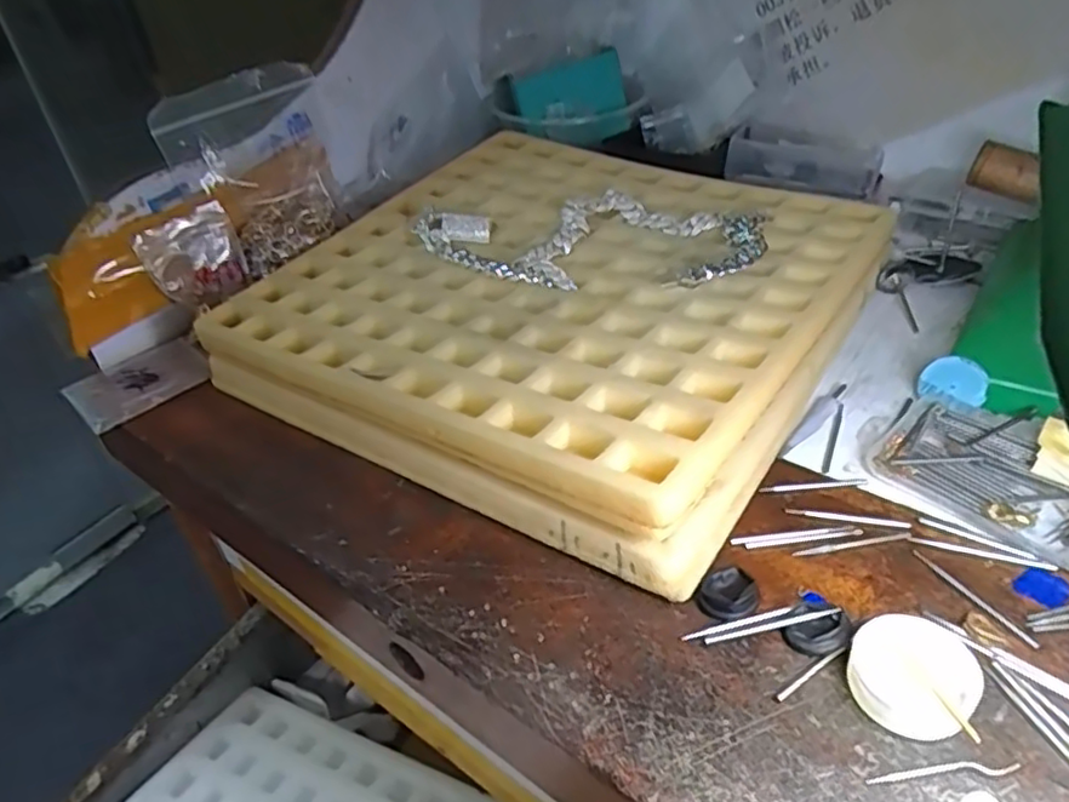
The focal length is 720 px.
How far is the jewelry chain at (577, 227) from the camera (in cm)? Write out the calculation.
Endpoints: (422, 245), (763, 234)
Actual size ≈ 17.6 cm
Size in pixels = √((763 − 422)² + (245 − 234)²) = 341 px
Depth = focal length × actual size / size in pixels = 720 × 17.6 / 341 = 37.2 cm
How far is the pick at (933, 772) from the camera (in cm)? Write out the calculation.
Endpoints: (866, 779), (1019, 769)
Actual size ≈ 4.0 cm
Size in pixels = √((1019 − 866)² + (779 − 769)²) = 153 px
Depth = focal length × actual size / size in pixels = 720 × 4.0 / 153 = 18.8 cm
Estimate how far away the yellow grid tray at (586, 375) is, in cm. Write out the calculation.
Endpoints: (197, 317), (715, 560)
Actual size ≈ 28.8 cm
Size in pixels = √((715 − 197)² + (560 − 317)²) = 572 px
Depth = focal length × actual size / size in pixels = 720 × 28.8 / 572 = 36.3 cm
